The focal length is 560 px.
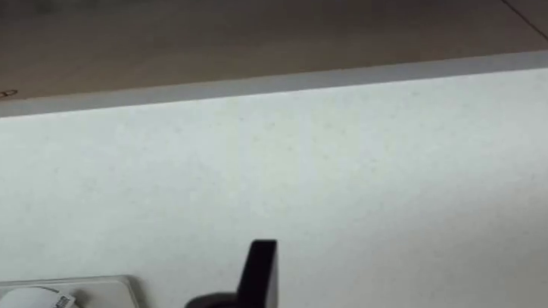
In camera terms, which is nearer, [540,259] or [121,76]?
[540,259]

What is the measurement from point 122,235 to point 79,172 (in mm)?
64

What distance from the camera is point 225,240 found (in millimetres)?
466

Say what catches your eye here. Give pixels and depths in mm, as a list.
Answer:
- tray [111,294]: 487 mm

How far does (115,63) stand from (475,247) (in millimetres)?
447

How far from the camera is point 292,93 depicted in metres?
0.40

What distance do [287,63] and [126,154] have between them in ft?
0.61

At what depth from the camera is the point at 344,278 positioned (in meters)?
0.46

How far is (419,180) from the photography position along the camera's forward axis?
1.356 feet

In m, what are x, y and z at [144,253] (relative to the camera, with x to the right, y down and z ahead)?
(-0.111, 0.087, 0.486)

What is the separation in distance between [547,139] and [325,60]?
23.0 centimetres

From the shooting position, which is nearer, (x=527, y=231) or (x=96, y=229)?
(x=527, y=231)

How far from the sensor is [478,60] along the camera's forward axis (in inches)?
15.23

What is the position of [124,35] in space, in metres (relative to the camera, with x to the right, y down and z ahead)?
(-0.214, -0.170, 0.850)

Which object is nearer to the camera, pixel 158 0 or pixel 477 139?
pixel 477 139

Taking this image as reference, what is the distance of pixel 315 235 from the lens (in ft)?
1.47

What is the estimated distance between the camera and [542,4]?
646 mm

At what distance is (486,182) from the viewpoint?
0.40 meters
